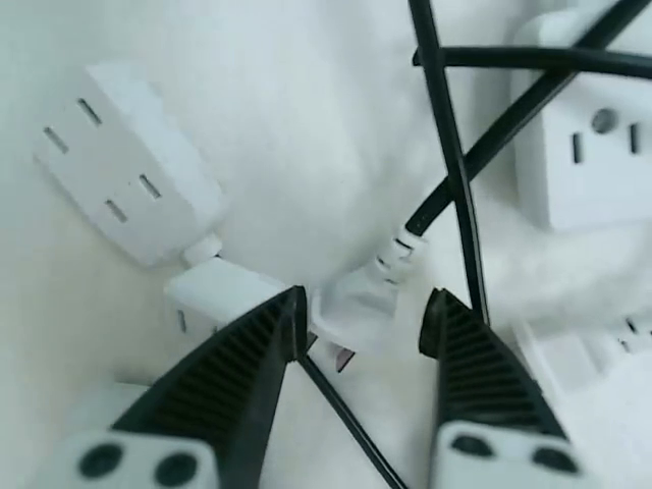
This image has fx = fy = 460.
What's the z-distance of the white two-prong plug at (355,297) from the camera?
13.4 centimetres.
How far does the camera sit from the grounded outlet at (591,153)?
10.5 centimetres.
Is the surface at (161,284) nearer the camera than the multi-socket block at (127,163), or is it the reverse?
The multi-socket block at (127,163).
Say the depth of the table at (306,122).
12.9 centimetres.
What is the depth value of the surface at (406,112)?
12.4 centimetres.
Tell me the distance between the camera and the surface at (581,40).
10.0 centimetres.
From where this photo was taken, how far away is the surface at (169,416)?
8.5 centimetres.
